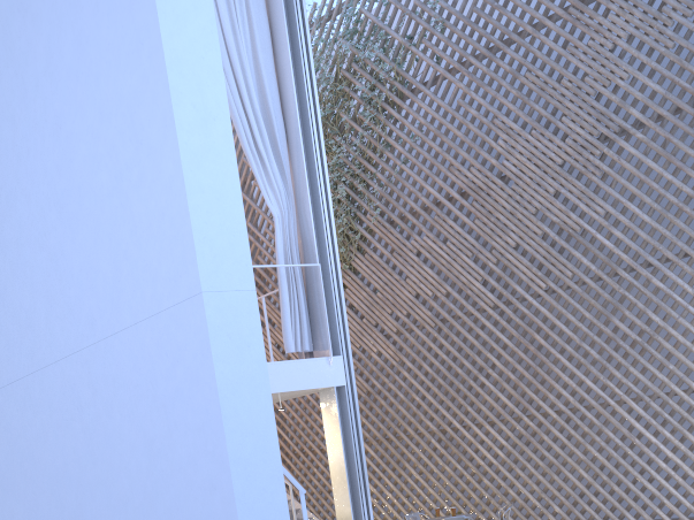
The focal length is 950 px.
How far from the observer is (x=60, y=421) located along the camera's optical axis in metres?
3.85

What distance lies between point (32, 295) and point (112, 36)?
1.13 meters

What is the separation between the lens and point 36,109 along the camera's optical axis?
3796mm

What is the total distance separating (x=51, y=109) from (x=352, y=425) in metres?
2.58

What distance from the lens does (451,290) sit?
730 centimetres

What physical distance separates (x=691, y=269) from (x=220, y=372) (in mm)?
3949

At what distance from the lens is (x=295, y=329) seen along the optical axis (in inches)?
223

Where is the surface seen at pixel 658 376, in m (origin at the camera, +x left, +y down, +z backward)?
(-1.91, 0.69, -6.13)

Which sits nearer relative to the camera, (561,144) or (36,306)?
(36,306)

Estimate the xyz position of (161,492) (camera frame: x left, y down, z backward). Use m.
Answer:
(0.63, 0.74, -3.21)

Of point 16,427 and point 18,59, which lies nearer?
point 18,59

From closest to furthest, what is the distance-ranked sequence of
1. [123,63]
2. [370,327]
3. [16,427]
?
[123,63], [16,427], [370,327]

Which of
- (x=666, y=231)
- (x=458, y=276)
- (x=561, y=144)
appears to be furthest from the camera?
(x=458, y=276)

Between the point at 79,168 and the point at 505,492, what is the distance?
438 cm

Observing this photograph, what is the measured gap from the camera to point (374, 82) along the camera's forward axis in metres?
7.85

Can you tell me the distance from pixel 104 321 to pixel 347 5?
5171 mm

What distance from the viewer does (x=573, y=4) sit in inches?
267

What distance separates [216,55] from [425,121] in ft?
14.7

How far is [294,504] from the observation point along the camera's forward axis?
7592mm

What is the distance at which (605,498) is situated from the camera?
6.35m

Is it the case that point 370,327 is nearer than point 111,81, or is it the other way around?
point 111,81

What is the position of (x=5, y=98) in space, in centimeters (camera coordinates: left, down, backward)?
(129, -57, -402)

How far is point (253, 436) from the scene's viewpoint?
2.94 m
